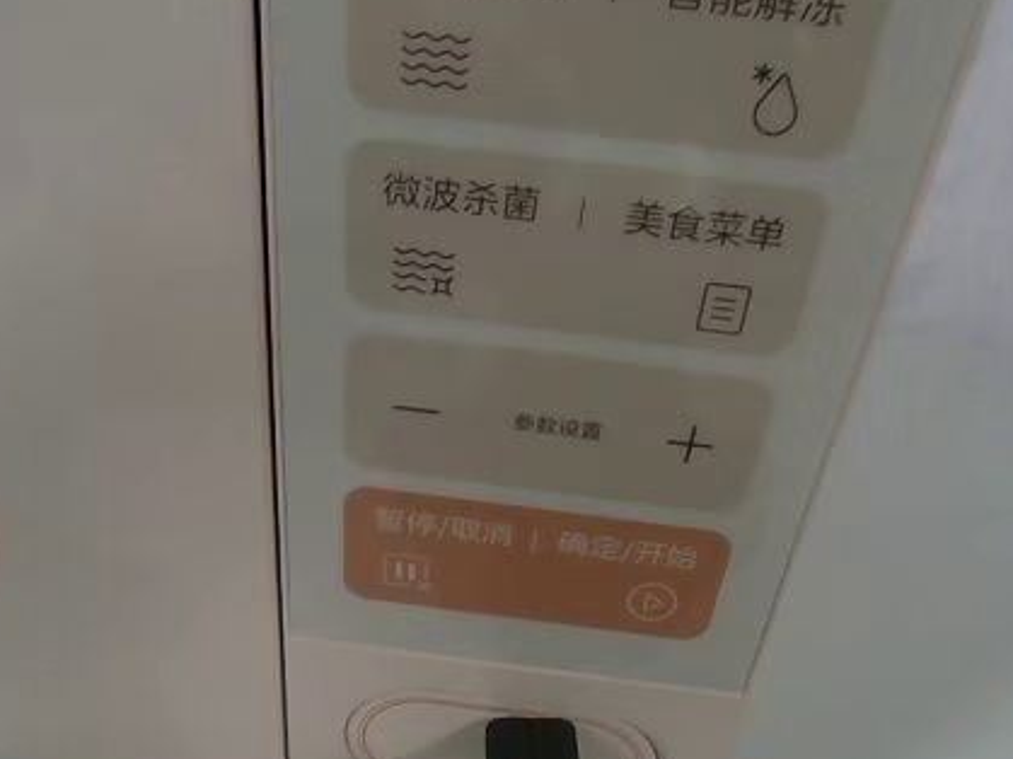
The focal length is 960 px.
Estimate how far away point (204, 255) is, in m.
0.125
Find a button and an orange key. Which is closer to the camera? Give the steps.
Button: at (414, 738), depth ≈ 17.4 cm
Orange key: at (533, 561), depth ≈ 14.7 cm
Compare the depths: 14.7 < 17.4
Closer to the camera: orange key
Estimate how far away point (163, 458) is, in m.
0.145
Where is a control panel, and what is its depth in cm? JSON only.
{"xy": [617, 218], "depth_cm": 11.6}
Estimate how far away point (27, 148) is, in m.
0.120
